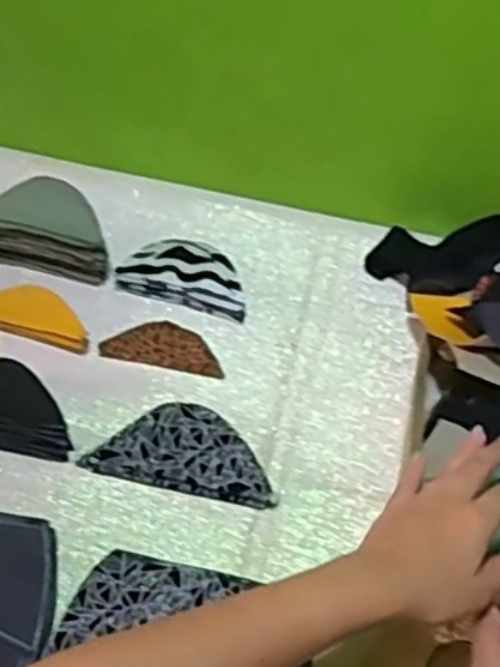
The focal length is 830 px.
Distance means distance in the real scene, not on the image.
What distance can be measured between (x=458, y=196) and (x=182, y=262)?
252 mm

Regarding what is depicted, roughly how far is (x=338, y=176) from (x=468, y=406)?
0.259 m

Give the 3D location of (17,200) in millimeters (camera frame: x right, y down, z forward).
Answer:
(-204, -112, 735)

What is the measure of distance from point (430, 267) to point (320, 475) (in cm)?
22.6

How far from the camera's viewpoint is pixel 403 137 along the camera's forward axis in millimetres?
747

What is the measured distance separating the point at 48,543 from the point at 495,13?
496 millimetres

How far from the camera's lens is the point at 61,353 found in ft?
2.382

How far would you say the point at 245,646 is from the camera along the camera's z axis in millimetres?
389

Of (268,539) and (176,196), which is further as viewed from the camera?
(176,196)

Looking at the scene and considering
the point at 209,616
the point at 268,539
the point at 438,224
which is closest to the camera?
the point at 209,616

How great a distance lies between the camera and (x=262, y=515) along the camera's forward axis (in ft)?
2.156

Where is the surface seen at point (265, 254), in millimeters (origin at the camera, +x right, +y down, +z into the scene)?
(12, -69, 796)

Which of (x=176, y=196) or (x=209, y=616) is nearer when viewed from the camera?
(x=209, y=616)

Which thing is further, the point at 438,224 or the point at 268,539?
the point at 438,224

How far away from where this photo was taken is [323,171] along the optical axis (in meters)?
0.795

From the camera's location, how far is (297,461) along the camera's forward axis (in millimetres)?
685

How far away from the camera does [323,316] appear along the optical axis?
30.08 inches

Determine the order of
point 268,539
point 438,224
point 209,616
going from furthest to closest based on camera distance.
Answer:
point 438,224
point 268,539
point 209,616

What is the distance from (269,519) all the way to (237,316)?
0.625 feet

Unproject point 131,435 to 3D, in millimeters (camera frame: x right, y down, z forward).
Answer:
(-98, 85, 672)

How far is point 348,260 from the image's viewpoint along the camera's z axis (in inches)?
31.28

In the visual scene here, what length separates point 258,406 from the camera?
0.714 meters

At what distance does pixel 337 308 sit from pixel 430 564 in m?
0.349
